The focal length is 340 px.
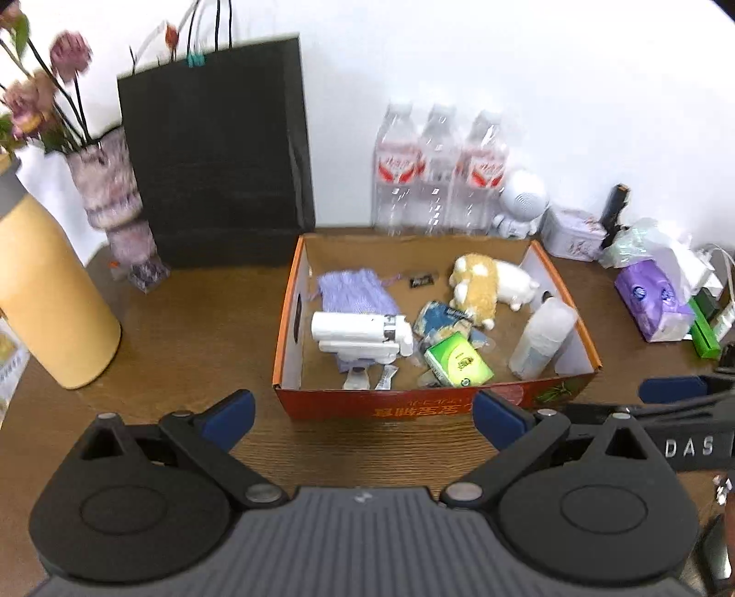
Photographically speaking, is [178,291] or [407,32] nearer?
[407,32]

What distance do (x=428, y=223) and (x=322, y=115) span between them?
23.6 centimetres

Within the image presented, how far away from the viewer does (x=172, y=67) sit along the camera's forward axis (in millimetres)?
296

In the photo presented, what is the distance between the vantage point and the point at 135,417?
1.069ft

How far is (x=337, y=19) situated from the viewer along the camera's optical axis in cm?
33.8

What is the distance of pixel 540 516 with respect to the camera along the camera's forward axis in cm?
4.8

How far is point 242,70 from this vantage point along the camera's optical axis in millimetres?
306

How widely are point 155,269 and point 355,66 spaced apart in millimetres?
446

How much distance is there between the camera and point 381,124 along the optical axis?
18.04 inches

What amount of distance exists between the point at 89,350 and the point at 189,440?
1.327 feet

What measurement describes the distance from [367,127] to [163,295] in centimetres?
39.9

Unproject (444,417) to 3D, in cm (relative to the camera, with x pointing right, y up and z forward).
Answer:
(8.3, -11.3, 33.9)

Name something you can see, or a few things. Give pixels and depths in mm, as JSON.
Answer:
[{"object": "box", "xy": [321, 406], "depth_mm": 306}, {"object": "table", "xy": [193, 321], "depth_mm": 428}]

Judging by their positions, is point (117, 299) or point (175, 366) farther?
point (117, 299)

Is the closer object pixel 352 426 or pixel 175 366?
pixel 352 426

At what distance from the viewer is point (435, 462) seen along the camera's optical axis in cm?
30.7

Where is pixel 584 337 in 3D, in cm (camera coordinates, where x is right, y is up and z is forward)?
(24.2, -3.1, 32.3)

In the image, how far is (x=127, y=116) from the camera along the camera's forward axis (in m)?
0.33
